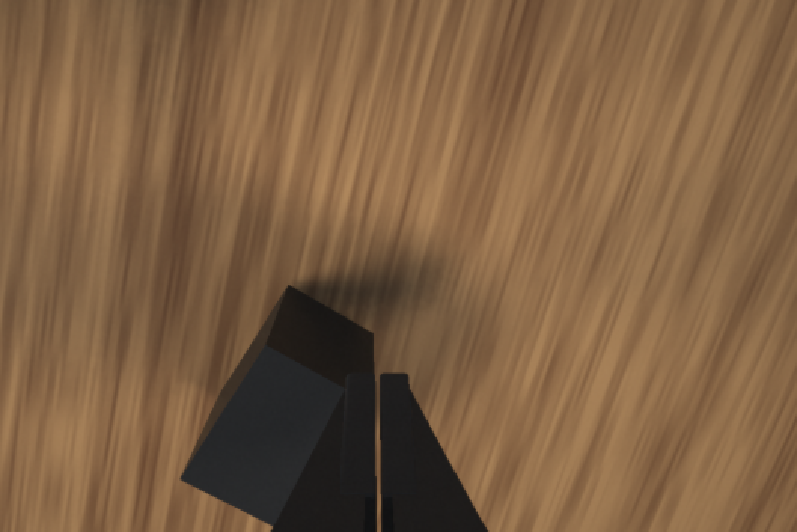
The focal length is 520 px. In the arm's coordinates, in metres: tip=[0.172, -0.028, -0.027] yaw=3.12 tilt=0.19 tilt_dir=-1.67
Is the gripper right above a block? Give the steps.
Block: pixel (277, 406)
Where the gripper would land: (373, 287)
Error right in the picture ≈ -0.027 m
Error up in the picture ≈ -0.017 m
Picture right, in the arm's axes = (cos(yaw), sin(yaw)) = (cos(3.12), sin(3.12)) = (-1.000, 0.022)
Picture up, in the arm's axes = (-sin(yaw), cos(yaw)) = (-0.022, -1.000)
Move = error right × picture right + error up × picture up = -0.027 × (-1.000, 0.022) + (-0.017) × (-0.022, -1.000) = (0.027, 0.016) m
Goal = tip + move = (0.172, -0.028) + (0.027, 0.016) = (0.199, -0.012) m
Distance to move = √(0.027² + 0.016²) = 0.031 m
Lined up (within 0.02 m)? 0.031 ≥ 0.02, so no
